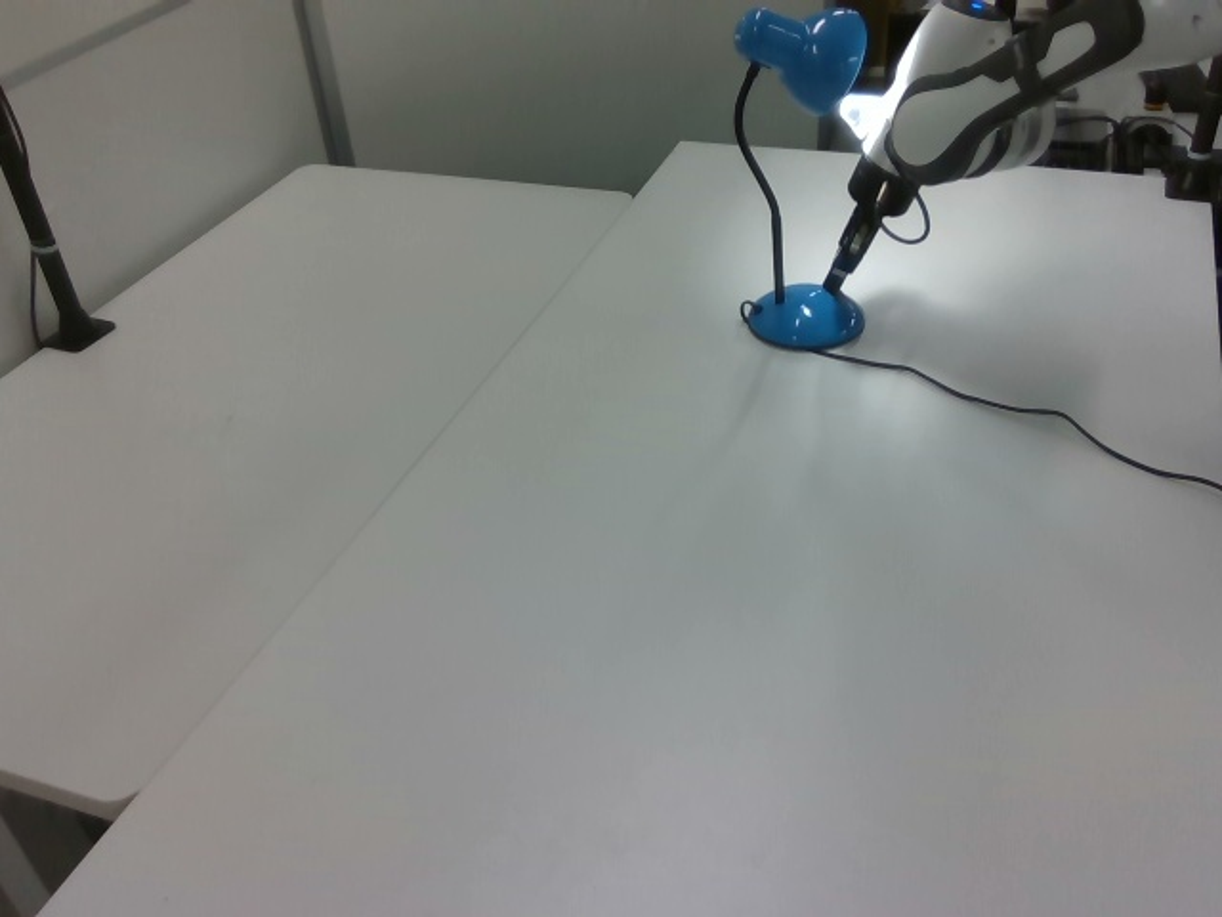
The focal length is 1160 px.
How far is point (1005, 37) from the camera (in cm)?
114.9
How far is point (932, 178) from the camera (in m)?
1.12
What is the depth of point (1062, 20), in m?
0.99
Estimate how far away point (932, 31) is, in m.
1.16
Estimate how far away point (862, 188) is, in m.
1.29
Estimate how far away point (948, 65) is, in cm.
116.6
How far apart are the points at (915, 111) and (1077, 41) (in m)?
0.16
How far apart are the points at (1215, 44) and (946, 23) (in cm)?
26.5
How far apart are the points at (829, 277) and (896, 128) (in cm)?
29.3
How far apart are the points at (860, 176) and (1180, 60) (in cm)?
36.5
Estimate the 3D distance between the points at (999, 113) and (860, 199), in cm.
25.8
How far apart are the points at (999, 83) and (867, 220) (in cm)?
27.8
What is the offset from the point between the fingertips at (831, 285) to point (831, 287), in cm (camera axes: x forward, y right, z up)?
-1.3, -0.2, -0.4
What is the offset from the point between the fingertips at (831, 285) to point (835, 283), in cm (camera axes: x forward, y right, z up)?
-1.8, 0.1, 0.0
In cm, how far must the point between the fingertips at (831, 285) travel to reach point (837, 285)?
1.9
